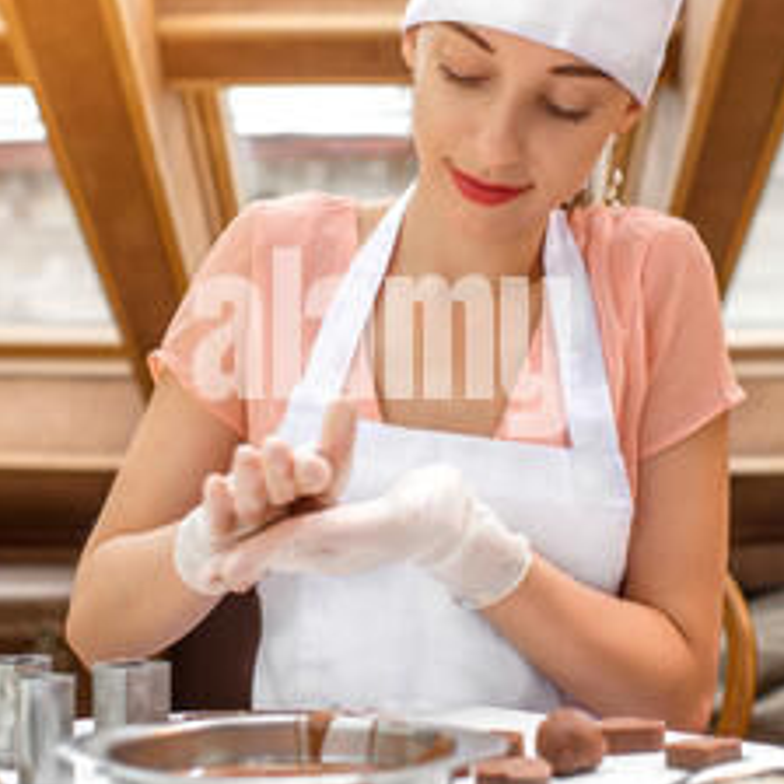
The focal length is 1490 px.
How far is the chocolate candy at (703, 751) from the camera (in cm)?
99.5
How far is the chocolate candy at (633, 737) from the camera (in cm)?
105.6
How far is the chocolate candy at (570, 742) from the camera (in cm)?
98.5
